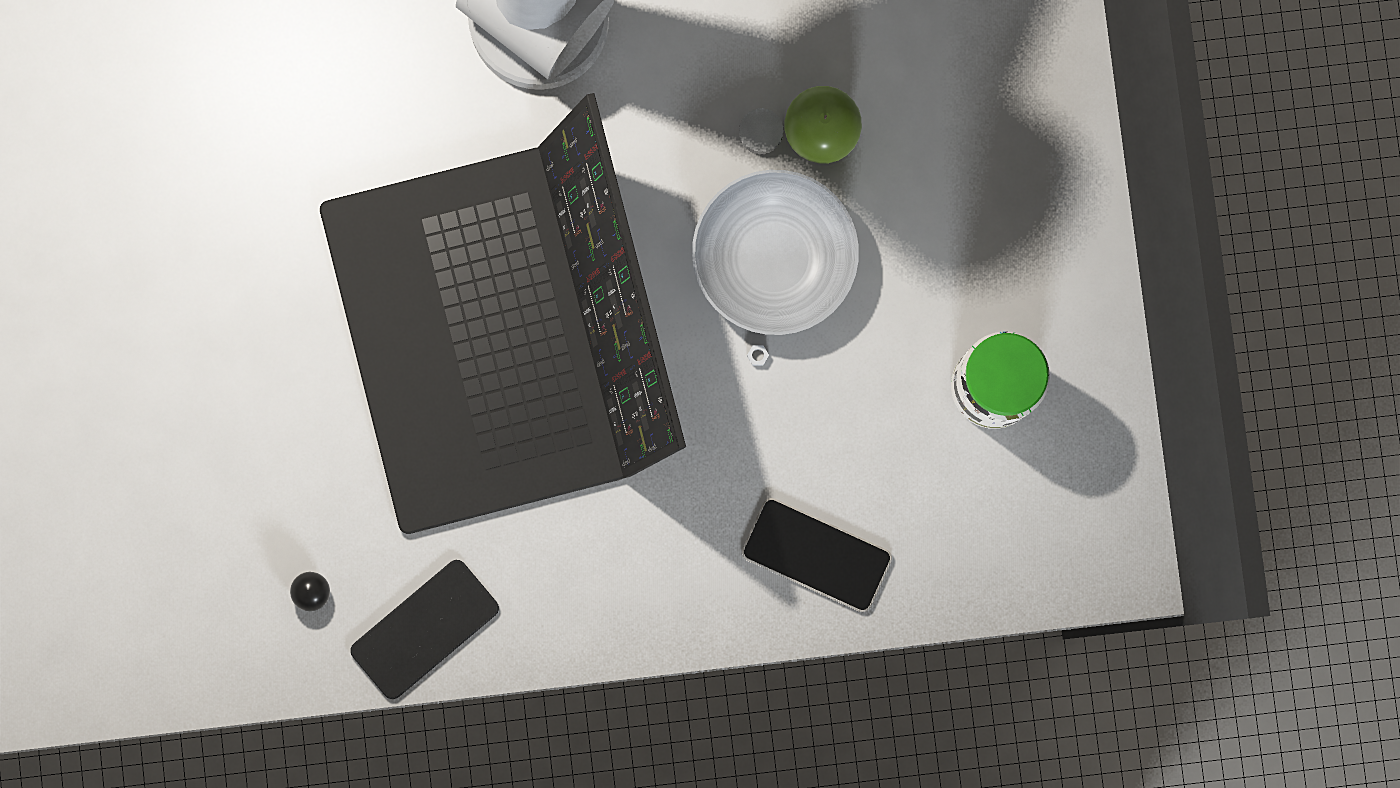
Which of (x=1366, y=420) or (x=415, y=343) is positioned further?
(x=1366, y=420)

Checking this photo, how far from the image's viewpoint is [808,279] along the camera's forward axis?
312.2cm

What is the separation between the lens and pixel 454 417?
309.6 centimetres

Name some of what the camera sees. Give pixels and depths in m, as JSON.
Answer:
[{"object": "bowl", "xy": [775, 252], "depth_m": 3.125}]

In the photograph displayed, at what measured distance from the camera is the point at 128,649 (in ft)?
10.108

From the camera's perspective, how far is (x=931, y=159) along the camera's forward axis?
3.141 m

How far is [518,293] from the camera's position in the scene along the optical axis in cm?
310.8

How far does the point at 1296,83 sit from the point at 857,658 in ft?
3.179

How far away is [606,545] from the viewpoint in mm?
3098

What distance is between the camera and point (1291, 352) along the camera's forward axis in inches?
160.23

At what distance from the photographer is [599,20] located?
10.080 feet

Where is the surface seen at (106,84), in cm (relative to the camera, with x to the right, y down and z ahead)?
(-60.7, -31.6, 313.5)

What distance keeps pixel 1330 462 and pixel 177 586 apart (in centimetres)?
167.4

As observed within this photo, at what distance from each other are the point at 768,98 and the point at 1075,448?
476mm

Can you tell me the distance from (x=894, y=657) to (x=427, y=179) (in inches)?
46.92

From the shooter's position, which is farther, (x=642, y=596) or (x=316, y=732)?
(x=316, y=732)

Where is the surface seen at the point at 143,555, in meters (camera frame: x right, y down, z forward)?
(-0.561, 0.163, 3.090)
